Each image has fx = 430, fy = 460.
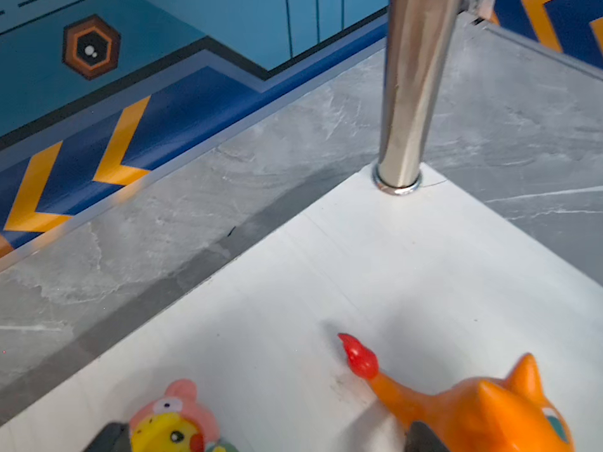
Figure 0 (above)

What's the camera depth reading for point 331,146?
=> 15.4 in
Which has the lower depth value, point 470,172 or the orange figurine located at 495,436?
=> the orange figurine located at 495,436
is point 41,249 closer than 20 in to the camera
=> yes
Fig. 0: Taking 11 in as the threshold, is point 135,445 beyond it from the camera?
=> no
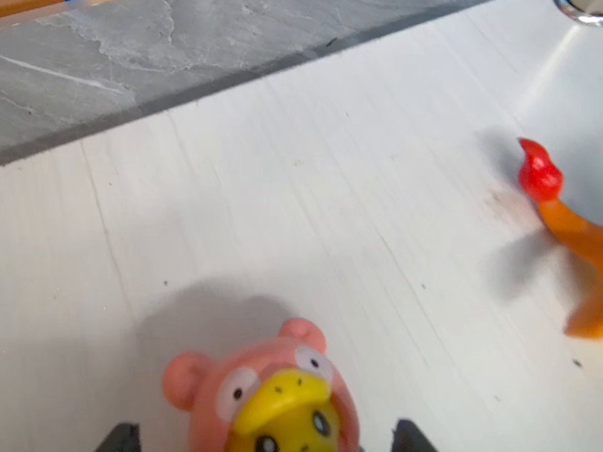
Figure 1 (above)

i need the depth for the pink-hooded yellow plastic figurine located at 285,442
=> 3.5 in
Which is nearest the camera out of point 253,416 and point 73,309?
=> point 253,416
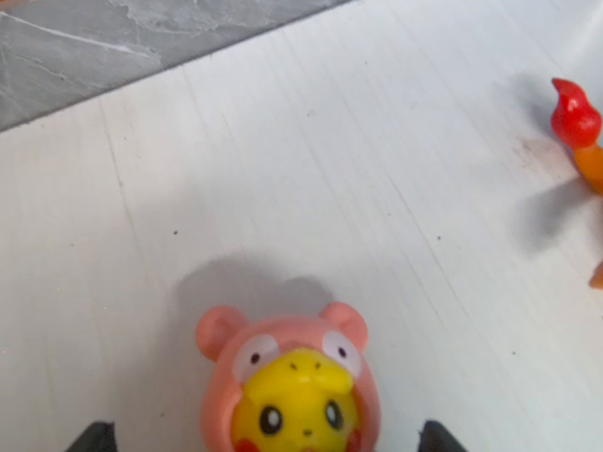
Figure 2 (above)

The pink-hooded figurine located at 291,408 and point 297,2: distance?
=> 9.8 in
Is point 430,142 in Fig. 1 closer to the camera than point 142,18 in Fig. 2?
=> yes
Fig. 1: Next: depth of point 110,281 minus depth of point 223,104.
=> -1.3 in
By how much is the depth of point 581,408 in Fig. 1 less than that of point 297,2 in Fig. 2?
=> 5.1 in
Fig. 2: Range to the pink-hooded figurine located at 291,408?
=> 3.5 in
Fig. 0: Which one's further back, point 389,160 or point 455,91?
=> point 455,91
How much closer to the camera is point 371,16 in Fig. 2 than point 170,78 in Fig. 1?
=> 3.2 in
